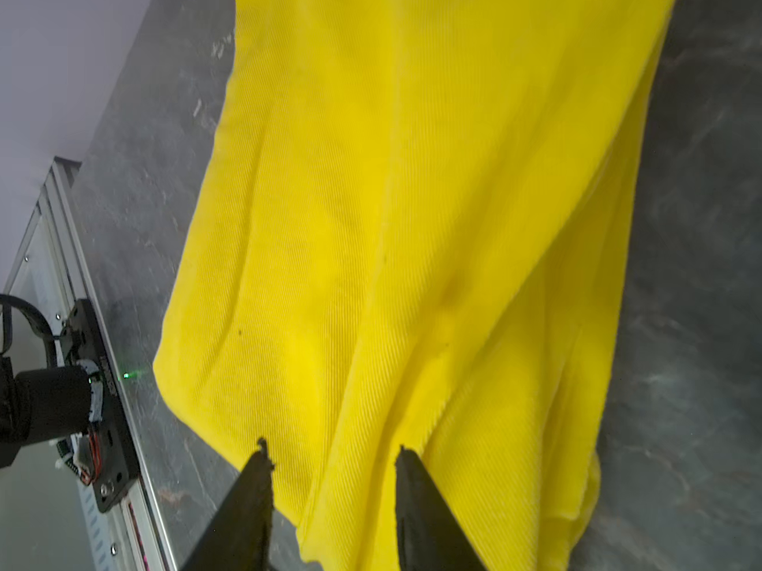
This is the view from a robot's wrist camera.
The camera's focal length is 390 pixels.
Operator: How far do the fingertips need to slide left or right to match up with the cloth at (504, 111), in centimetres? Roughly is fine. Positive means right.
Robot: +6
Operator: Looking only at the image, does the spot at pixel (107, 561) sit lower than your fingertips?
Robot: yes
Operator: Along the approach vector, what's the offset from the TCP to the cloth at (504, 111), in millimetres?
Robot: 83
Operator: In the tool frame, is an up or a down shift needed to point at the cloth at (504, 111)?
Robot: up
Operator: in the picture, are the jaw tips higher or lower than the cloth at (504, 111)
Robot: lower
